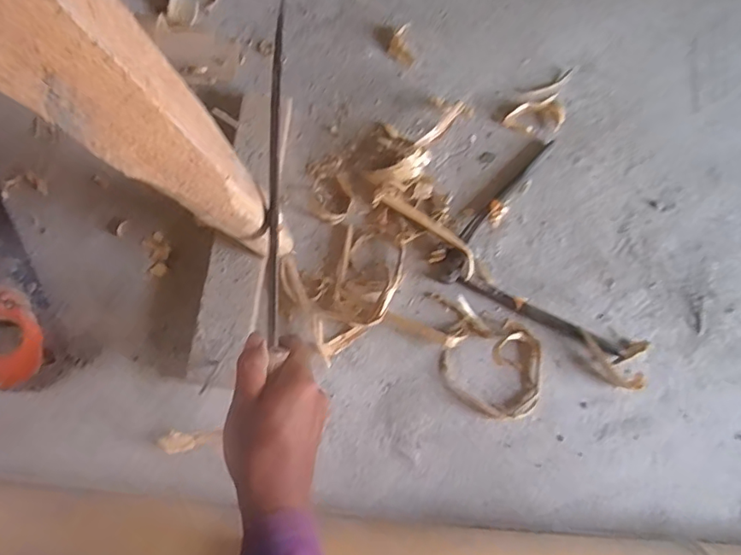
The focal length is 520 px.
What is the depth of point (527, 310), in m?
0.567
